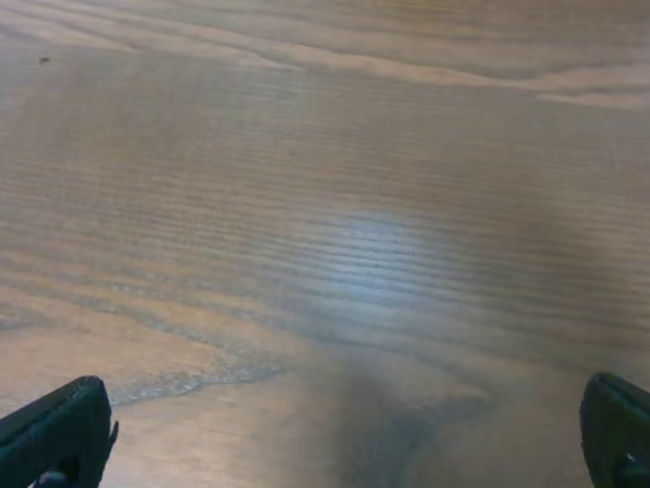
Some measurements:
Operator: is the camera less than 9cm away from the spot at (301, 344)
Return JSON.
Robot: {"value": false}
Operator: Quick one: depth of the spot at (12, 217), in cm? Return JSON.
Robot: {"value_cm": 23.5}
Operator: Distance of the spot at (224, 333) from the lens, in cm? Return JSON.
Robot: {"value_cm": 20.5}
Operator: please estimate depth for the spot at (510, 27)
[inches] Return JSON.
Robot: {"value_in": 12.4}
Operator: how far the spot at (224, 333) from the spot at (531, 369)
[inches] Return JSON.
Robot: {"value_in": 5.0}
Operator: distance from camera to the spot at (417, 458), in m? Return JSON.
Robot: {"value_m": 0.179}
